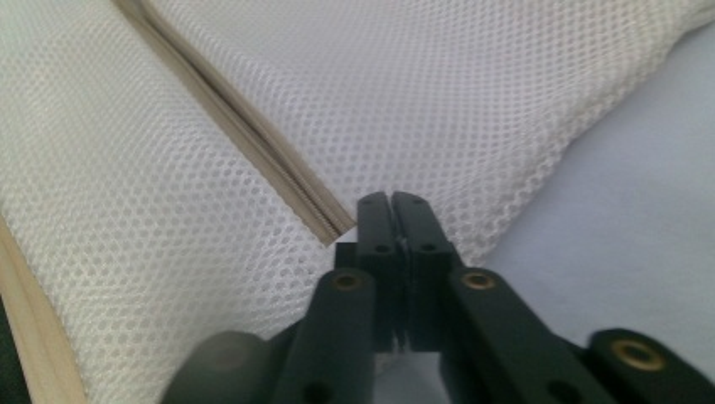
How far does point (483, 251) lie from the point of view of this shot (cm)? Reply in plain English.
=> Looks like 9.8 centimeters.
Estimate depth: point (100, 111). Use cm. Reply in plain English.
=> It's 15.8 centimeters away.
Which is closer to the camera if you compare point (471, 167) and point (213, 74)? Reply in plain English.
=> Point (471, 167) is closest.
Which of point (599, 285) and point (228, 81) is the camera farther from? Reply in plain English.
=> Point (228, 81) is more distant.
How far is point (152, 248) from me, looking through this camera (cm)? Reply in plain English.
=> The camera is 10.3 centimeters from point (152, 248).
